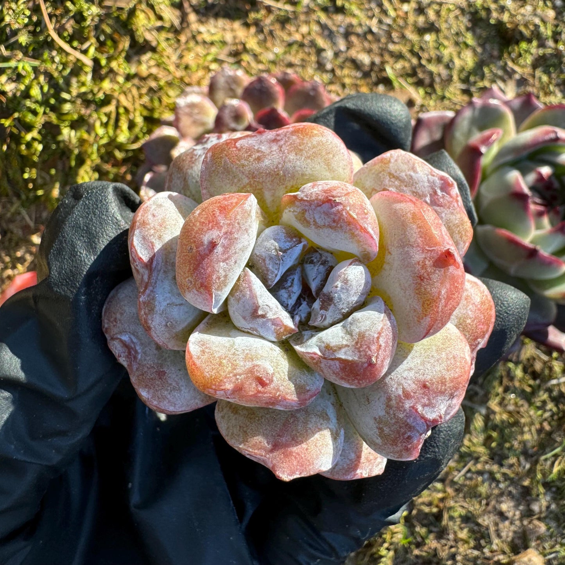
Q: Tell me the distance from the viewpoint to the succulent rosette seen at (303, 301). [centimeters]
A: 13.6 centimeters
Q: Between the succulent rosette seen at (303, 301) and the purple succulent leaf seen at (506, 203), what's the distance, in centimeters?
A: 7.2 centimeters
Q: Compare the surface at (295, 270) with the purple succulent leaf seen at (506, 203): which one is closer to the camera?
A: the surface at (295, 270)
